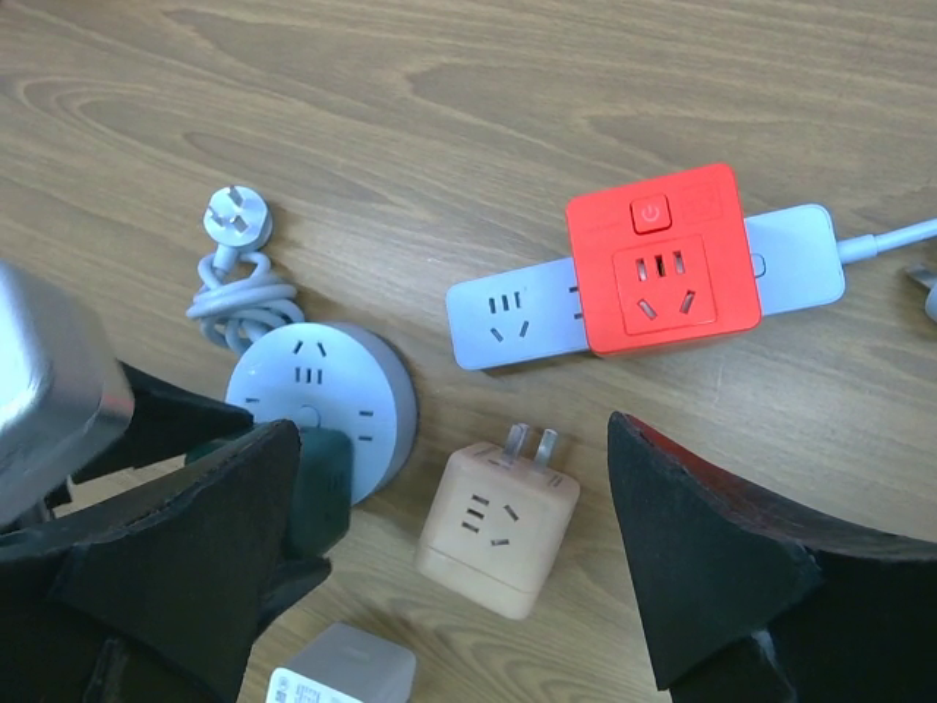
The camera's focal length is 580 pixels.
<question>A person faces the camera. To push the round white socket hub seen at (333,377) toward the beige cube adapter, which way should they slide it, their left or right?</question>
<answer>Left.</answer>
<question>Exchanging the beige cube adapter with the round white socket hub, does the round white socket hub travel toward the image's left or right side?</question>
<answer>Right.</answer>
